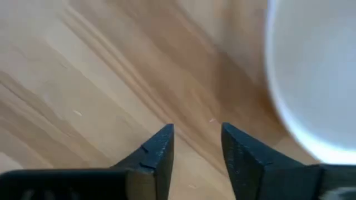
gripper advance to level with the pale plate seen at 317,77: 2.7 centimeters.
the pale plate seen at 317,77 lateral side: Right.
